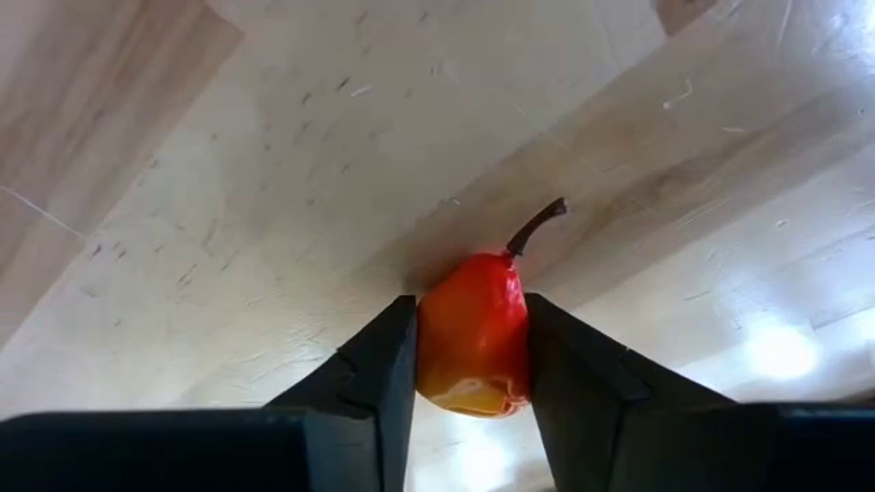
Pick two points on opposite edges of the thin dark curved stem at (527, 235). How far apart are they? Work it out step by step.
True size ~ 1.8 cm
Opposite edges: (506, 255), (564, 200)
Apparent size = sqrt((564 - 506)**2 + (255 - 200)**2) = 80 px
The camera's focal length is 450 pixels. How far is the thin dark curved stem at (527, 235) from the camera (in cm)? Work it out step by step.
Distance = focal length * true size / apparent size = 450 * 1.8 / 80 = 10.1 cm
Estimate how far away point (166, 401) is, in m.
0.14
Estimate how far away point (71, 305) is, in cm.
9.8
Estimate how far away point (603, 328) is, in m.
0.14
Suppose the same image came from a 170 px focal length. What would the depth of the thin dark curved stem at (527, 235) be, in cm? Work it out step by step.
Distance = focal length * true size / apparent size = 170 * 1.8 / 80 = 3.8 cm
